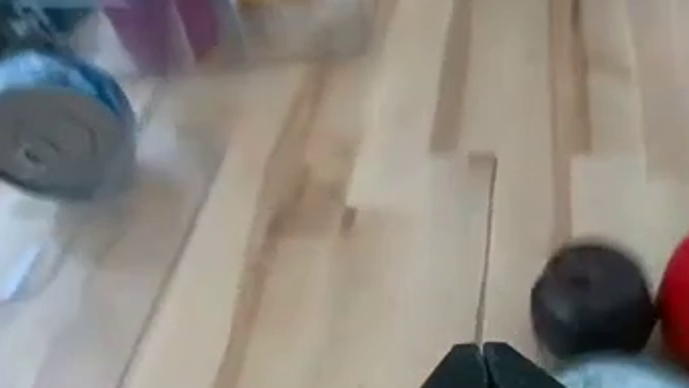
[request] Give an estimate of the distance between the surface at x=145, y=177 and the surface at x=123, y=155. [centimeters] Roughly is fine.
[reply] roughly 3cm
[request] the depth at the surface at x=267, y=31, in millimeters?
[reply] roughly 522mm
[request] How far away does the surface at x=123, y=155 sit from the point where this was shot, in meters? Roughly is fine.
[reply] roughly 0.42m
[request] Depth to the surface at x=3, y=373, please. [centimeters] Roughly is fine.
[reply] roughly 36cm
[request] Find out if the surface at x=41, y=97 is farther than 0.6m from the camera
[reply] no
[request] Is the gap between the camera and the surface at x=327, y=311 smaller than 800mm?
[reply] yes
